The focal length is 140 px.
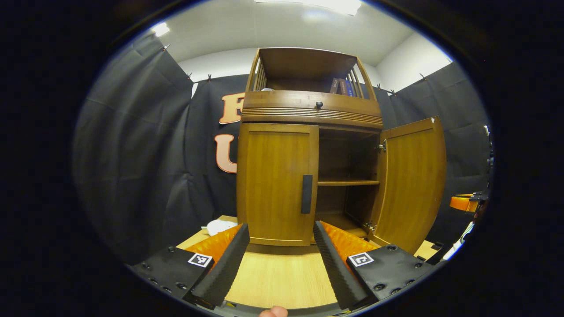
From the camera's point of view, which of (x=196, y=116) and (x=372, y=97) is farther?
(x=196, y=116)

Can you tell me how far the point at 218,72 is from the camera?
1.174m

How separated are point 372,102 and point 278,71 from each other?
2.232ft

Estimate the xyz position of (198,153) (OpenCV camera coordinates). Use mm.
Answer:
(-659, -66, 1004)

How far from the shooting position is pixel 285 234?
1.480ft

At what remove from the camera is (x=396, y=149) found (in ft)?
1.217

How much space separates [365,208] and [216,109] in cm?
130.4

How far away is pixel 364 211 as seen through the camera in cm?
54.6

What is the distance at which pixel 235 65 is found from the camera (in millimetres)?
1186

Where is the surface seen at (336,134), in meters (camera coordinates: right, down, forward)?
(0.256, -0.133, 0.599)

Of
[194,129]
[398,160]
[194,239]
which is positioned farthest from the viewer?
[194,129]

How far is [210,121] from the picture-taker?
1.033 m

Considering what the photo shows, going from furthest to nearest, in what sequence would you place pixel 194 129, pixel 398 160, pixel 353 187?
pixel 194 129 → pixel 353 187 → pixel 398 160

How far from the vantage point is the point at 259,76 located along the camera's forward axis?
659 mm

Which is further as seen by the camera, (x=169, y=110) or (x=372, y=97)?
(x=169, y=110)

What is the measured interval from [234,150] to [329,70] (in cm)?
94.1

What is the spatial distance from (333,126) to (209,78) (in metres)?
1.346

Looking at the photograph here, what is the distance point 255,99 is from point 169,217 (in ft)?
3.493

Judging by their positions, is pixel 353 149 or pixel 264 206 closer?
pixel 264 206

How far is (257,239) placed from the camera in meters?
0.461

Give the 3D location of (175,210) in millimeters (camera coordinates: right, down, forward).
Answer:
(-789, 428, 781)

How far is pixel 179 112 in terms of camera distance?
87.5cm

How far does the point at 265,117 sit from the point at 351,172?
600mm
